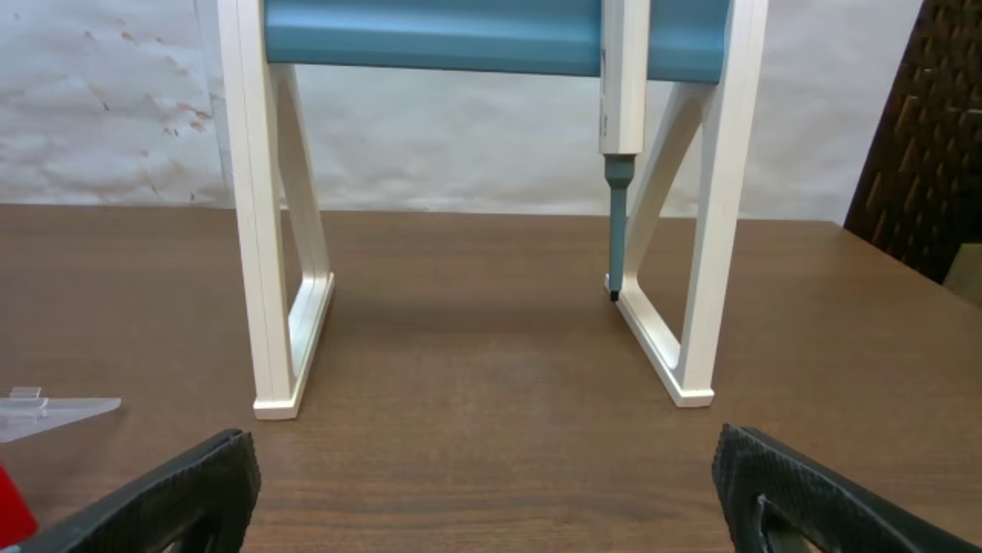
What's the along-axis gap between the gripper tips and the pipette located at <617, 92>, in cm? About 21.7 centimetres.
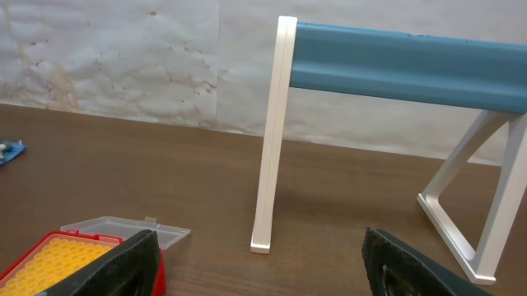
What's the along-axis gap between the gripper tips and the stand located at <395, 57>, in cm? About 23.8 centimetres.
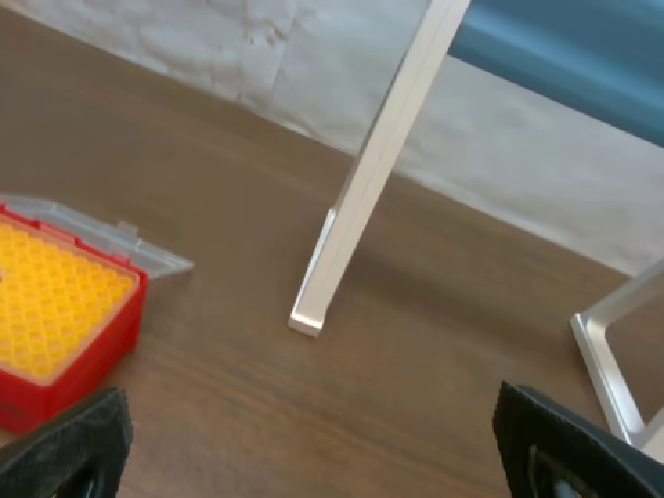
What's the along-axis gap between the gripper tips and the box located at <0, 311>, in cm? About 10.3 centimetres.
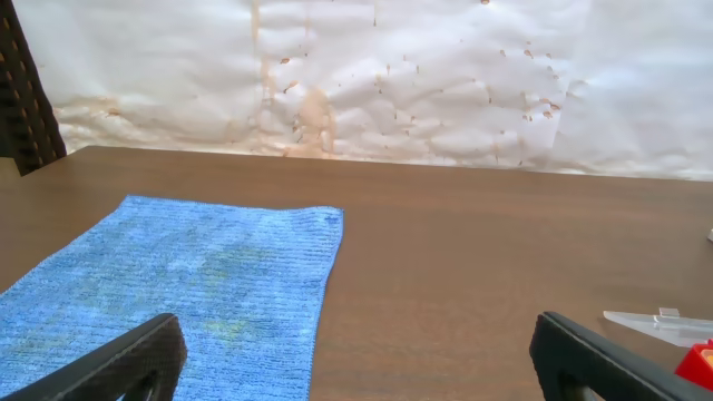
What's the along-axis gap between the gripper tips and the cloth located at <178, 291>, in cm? About 18.4 centimetres.
